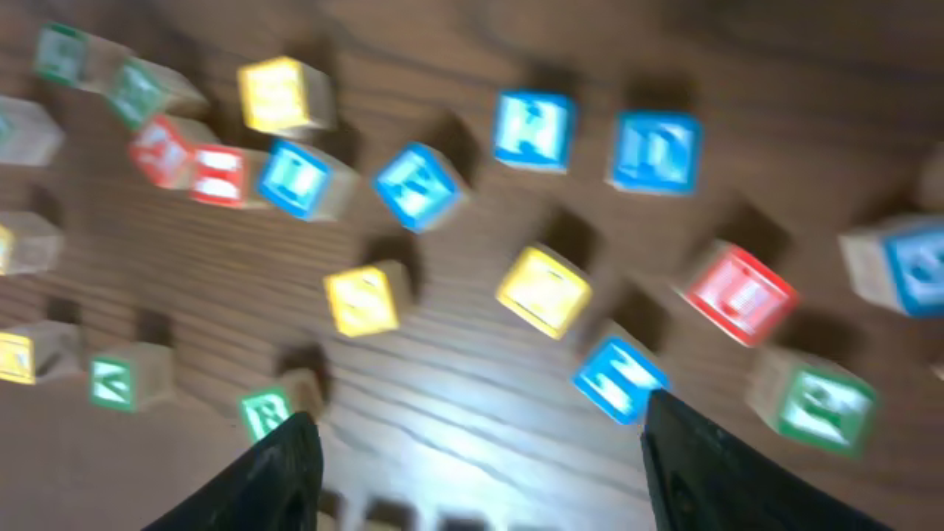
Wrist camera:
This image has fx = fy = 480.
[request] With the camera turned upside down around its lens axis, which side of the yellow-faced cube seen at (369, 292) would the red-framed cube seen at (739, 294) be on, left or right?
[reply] left
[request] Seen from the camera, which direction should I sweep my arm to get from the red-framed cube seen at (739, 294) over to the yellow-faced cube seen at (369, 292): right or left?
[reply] left
